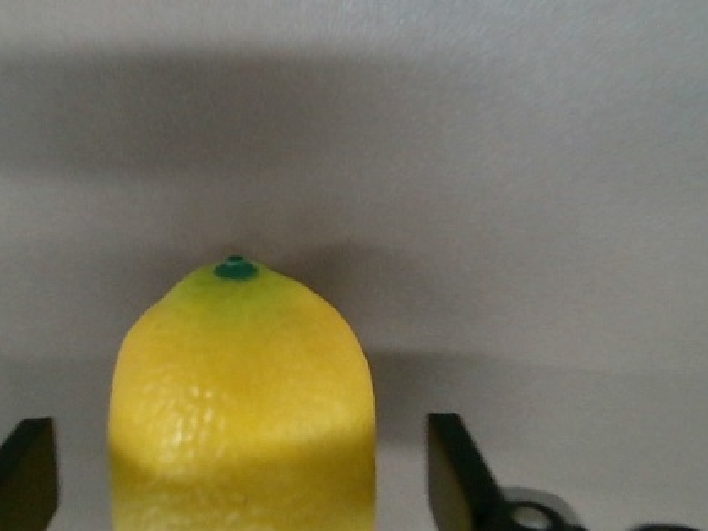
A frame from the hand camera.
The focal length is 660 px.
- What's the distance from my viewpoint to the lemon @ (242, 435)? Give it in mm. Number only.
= 117
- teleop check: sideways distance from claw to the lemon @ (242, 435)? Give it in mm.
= 3 right
